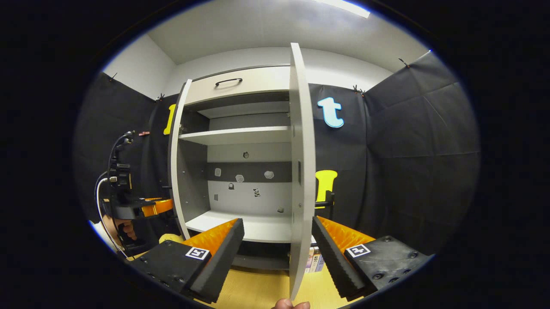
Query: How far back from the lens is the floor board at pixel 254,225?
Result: It's 552 mm away.
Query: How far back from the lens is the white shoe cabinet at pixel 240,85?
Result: It's 430 mm away.
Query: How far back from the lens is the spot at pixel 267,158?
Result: It's 719 mm away.
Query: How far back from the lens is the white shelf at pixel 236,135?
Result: It's 500 mm away.
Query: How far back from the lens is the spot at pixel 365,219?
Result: It's 775 mm away.
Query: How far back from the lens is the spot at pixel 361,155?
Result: It's 860 mm away.
